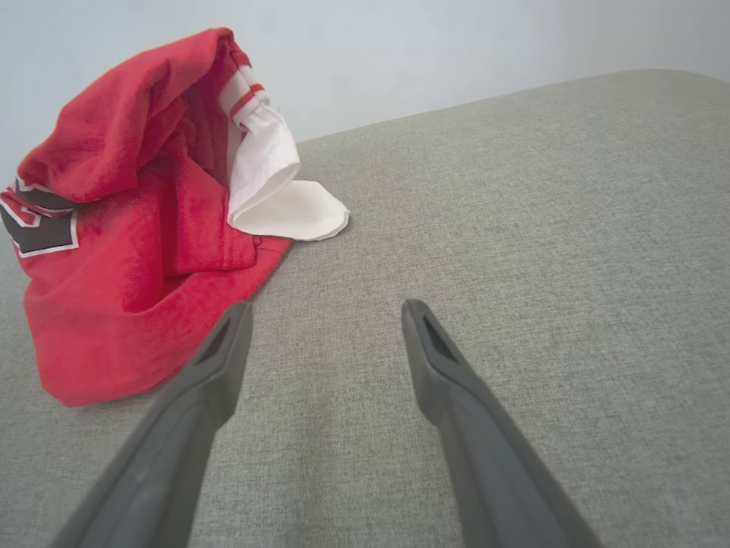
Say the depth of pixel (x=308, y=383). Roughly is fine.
about 16 centimetres
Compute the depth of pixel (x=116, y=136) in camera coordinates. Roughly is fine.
about 18 centimetres
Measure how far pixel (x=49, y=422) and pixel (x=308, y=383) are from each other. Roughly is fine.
about 14 centimetres
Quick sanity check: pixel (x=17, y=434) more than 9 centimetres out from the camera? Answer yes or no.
yes
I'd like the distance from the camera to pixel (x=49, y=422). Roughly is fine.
about 17 centimetres
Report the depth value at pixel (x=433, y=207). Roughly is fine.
about 24 centimetres
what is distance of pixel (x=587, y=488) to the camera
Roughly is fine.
about 12 centimetres
